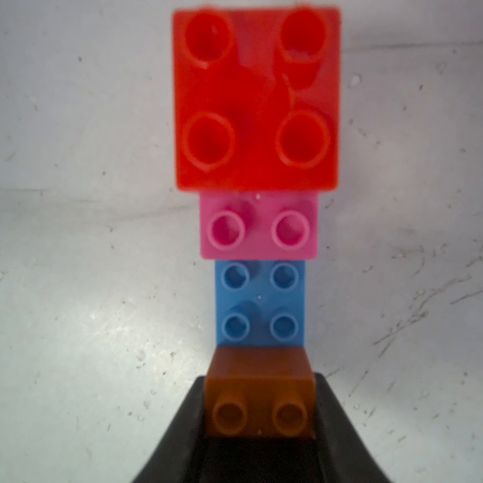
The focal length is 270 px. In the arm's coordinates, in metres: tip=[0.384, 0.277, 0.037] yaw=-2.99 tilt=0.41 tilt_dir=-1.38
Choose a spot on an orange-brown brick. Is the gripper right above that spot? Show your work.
Orange-brown brick: at (259, 401)
Going straight down, the gripper lands at: (259, 390)
Gap right in the image ≈ 0.001 m
Gap up in the image ≈ 0.008 m, after correcting for the viewing angle (in raw pixels, the point is below the landing spot)
Image right, in the arm's axes = (cos(yaw), sin(yaw)) = (cos(-2.99), sin(-2.99)) = (-0.989, -0.151)
Image up, in the arm's axes = (-sin(yaw), cos(yaw)) = (0.151, -0.989)
Move = gap right * image right + gap up * image up = 0.001 * (-0.989, -0.151) + 0.008 * (0.151, -0.989) = (0.000, -0.008) m
Goal = tip + move = (0.384, 0.277) + (0.000, -0.008) = (0.384, 0.269) m
Length of the move = sqrt(0.000^2 + (-0.008)^2) = 0.008 m
Lined up (within 0.02 m)? 0.008 < 0.02, so yes
